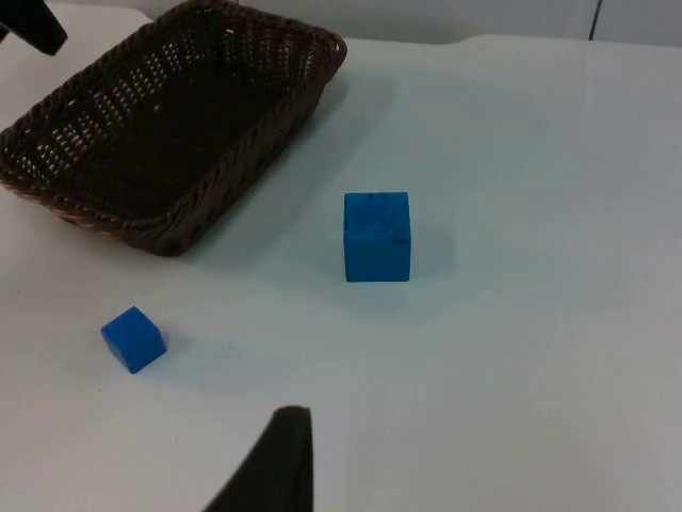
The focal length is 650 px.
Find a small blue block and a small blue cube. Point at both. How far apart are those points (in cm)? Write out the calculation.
Small blue block: pixel (133, 340), depth ≈ 44.7 cm
Small blue cube: pixel (377, 237), depth ≈ 46.8 cm
Offset across the image ≈ 18.3 cm
Depth offset = 46.8 - 44.7 = 2.1 cm
Distance = sqrt(offset across the image^2 + depth offset^2) = sqrt(18.3^2 + 2.1^2) = 18.4 cm
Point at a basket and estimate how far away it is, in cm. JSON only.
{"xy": [150, 143], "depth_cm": 61.0}
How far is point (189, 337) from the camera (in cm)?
47.9
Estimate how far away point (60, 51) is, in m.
0.743
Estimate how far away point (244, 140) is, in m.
0.522
